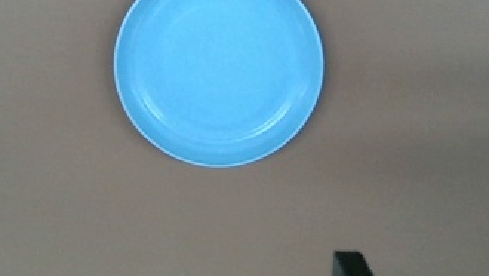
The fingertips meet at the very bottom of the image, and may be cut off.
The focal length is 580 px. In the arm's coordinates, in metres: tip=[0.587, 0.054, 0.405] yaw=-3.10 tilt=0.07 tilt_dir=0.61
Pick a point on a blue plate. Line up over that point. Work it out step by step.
Blue plate: at (218, 52)
Where the gripper would land: (216, 52)
Gap right in the image: about 0.001 m
Gap up in the image: about 0.000 m
Image right, in the arm's axes = (cos(yaw), sin(yaw)) = (cos(-3.10), sin(-3.10)) = (-0.999, -0.042)
Image up, in the arm's axes = (-sin(yaw), cos(yaw)) = (0.042, -0.999)
Move = gap right * image right + gap up * image up = 0.001 * (-0.999, -0.042) + 0.000 * (0.042, -0.999) = (-0.001, 0.000) m
Goal = tip + move = (0.587, 0.054) + (-0.001, 0.000) = (0.586, 0.054) m
Length of the move = sqrt((-0.001)^2 + 0.000^2) = 0.001 m
Lined up already (within 0.02 m)? 0.001 < 0.02, so yes
